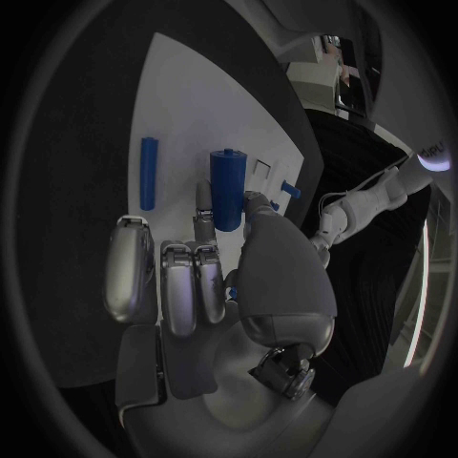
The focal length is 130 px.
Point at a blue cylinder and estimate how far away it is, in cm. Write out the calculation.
Position in the image: (148, 161)
Edge pixels: (146, 210), (150, 138)
Apparent span = √((150 - 146)² + (210 - 138)²) = 72 px
Actual span ≈ 5.2 cm
Distance = focal length · actual span / apparent span = 130 · 5.2 / 72 = 9.4 cm
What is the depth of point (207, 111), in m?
0.110
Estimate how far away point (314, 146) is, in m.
0.319
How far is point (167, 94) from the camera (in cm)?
8.2
